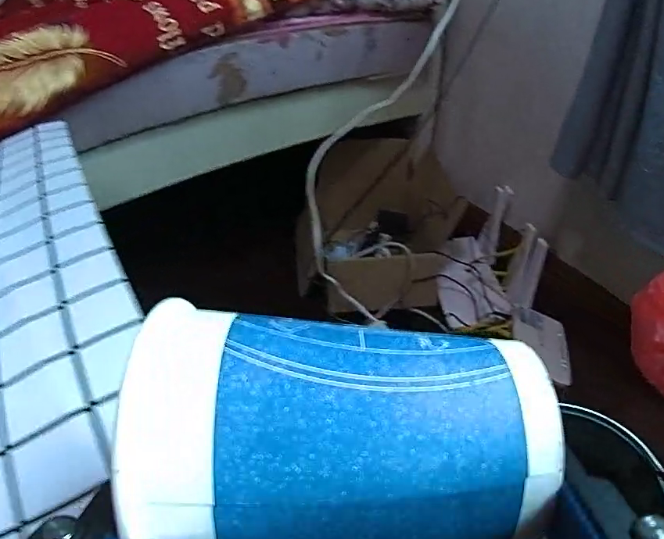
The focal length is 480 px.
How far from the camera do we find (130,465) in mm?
71

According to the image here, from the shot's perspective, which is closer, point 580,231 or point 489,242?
point 580,231

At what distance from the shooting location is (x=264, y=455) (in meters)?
0.076

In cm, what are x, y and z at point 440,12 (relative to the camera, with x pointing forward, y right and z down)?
(81.0, 20.2, -49.8)

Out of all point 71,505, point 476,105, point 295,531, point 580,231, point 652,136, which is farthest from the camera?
point 476,105

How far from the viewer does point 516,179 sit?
0.874 m

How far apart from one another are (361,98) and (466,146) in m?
0.260

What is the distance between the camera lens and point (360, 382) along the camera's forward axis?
8.6cm

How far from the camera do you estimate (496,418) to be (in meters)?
0.085

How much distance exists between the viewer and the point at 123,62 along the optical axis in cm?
53.0

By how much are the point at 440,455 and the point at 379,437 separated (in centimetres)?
1.2

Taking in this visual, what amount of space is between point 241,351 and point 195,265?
2.988 ft

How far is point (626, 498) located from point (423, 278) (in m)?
0.511

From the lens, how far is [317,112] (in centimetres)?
79.0

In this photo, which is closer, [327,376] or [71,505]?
[327,376]

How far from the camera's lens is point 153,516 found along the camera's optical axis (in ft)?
0.228

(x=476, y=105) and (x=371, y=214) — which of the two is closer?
(x=476, y=105)

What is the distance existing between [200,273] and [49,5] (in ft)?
2.259

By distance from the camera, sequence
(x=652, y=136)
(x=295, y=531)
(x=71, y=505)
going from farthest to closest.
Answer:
1. (x=652, y=136)
2. (x=71, y=505)
3. (x=295, y=531)

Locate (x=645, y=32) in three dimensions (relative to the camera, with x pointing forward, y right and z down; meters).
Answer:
(0.430, 0.367, -0.293)

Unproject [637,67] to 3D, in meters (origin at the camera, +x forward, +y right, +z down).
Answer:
(0.461, 0.367, -0.256)

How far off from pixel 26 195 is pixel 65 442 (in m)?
0.260

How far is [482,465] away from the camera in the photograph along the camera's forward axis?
0.265 ft
